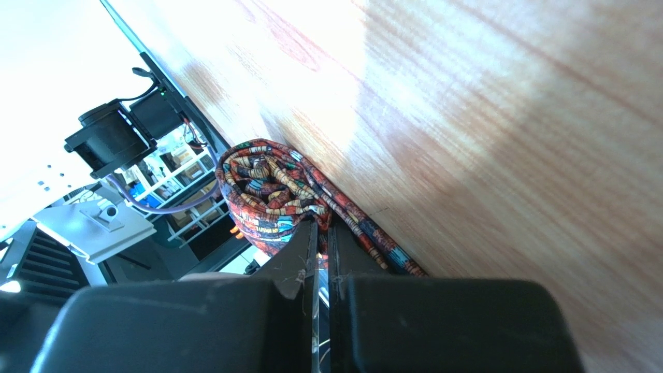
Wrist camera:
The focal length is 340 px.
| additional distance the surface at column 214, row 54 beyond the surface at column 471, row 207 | 0.092 metres |
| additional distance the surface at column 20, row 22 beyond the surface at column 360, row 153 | 0.524 metres |
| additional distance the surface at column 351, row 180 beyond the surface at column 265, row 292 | 0.076 metres |
